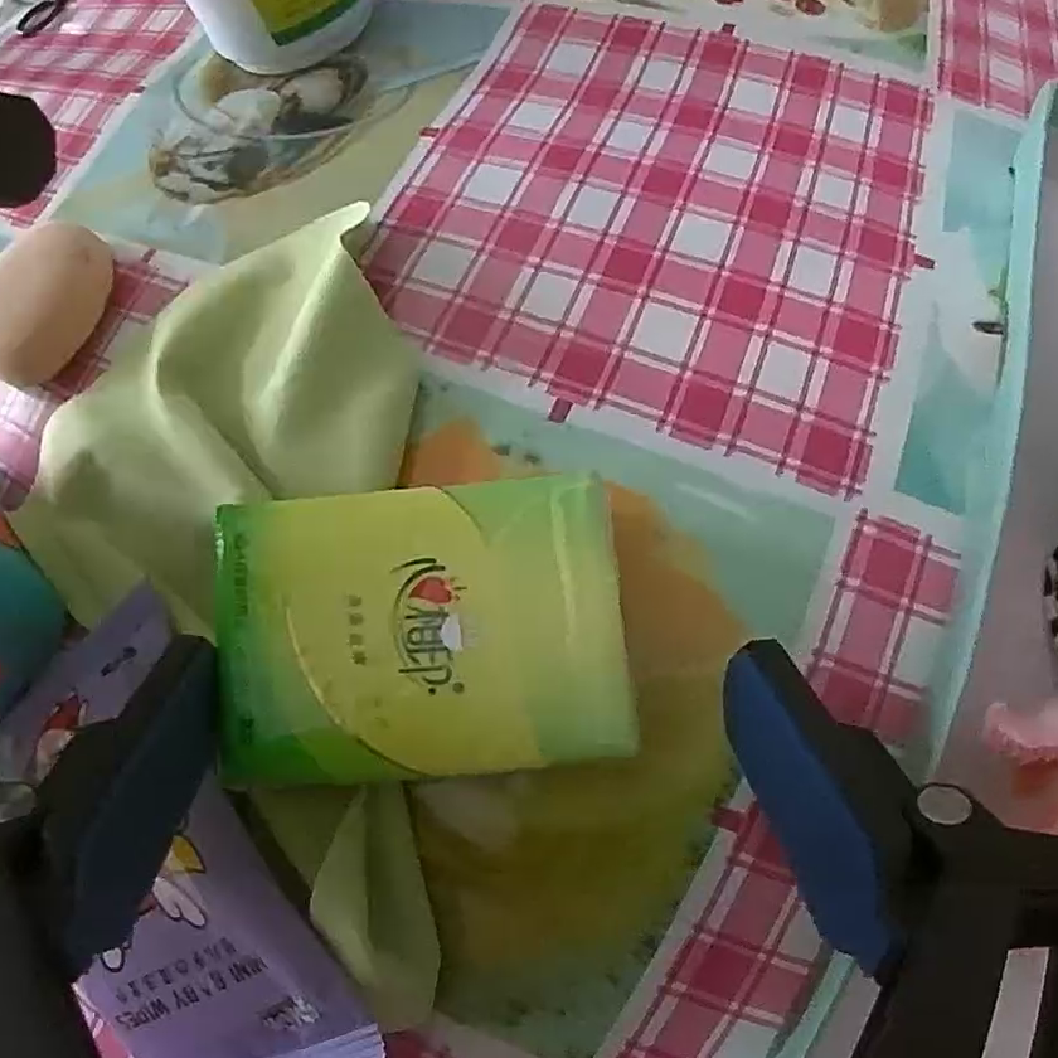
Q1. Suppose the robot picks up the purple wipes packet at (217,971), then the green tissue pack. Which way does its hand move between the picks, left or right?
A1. right

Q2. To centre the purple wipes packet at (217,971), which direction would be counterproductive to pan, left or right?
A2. right

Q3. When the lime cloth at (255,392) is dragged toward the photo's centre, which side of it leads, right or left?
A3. right

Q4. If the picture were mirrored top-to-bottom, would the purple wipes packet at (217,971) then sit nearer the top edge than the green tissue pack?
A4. yes

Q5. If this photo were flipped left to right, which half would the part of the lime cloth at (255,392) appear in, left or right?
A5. right

